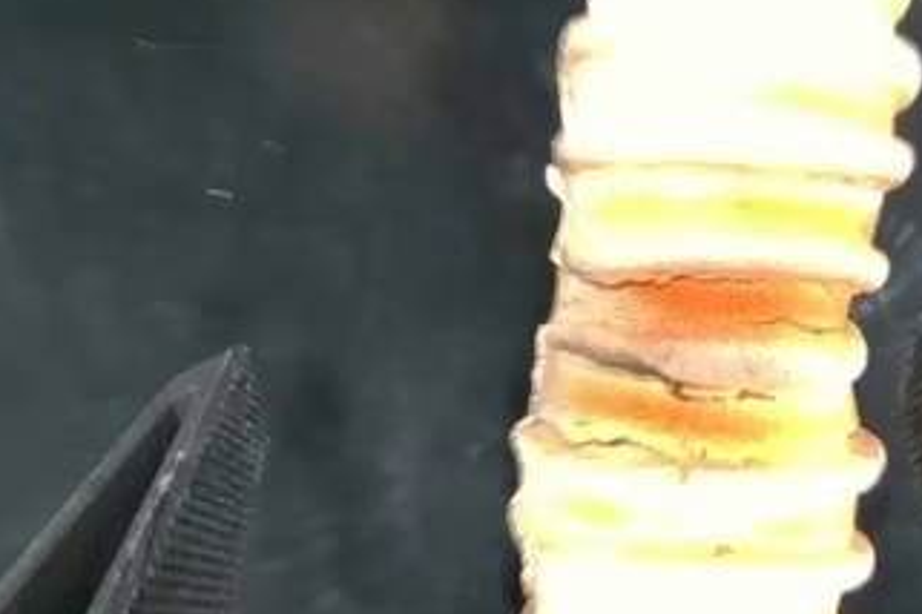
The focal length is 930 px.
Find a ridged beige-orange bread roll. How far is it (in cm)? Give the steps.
Location: (699, 451)
Edge pixels: (550, 317), (861, 347)
Apparent size = √((861 − 550)² + (347 − 317)²) = 312 px
Real size ≈ 4.7 cm
Distance = focal length × real size ÷ apparent size = 930 × 4.7 ÷ 312 = 14.0 cm
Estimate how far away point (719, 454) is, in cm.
12.9
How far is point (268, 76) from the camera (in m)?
0.143
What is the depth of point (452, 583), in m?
0.169
